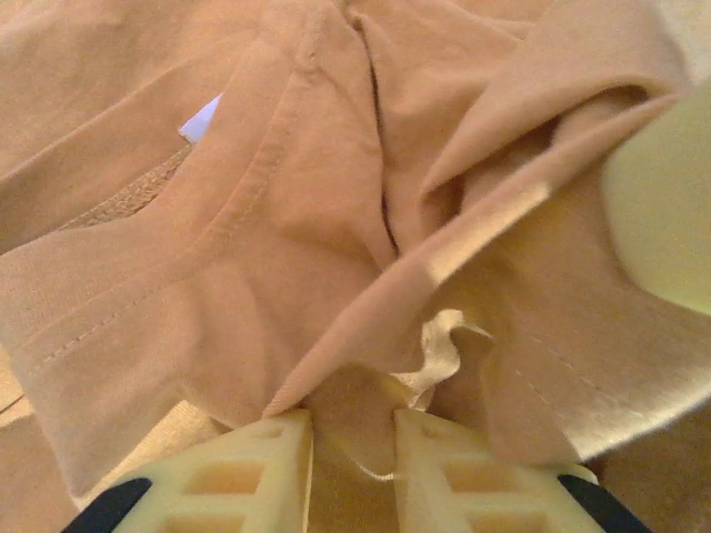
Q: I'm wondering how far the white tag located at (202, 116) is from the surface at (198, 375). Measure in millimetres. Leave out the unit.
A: 75
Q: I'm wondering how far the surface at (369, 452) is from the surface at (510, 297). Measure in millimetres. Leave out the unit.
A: 46
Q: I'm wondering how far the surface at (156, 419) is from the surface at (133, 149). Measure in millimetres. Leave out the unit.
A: 75
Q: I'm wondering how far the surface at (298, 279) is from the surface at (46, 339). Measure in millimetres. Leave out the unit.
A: 64
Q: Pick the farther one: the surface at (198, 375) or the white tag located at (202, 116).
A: white tag located at (202, 116)
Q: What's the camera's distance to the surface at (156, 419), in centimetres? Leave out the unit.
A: 8.8
